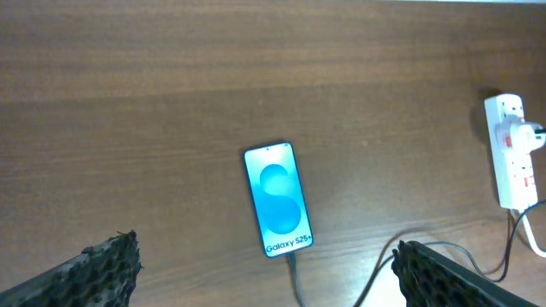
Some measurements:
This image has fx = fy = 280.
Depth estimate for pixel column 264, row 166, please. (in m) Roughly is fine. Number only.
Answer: 0.41
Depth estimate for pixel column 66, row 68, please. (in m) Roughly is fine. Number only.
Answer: 0.37
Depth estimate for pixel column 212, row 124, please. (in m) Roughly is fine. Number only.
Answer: 0.41
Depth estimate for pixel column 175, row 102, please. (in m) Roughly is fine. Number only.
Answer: 0.40
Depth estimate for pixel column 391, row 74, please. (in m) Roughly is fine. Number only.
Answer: 0.49
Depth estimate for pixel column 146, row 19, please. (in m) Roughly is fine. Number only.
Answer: 0.40
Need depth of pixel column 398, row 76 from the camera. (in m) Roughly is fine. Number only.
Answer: 0.49
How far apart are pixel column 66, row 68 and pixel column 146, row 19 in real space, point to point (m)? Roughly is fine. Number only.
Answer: 0.13
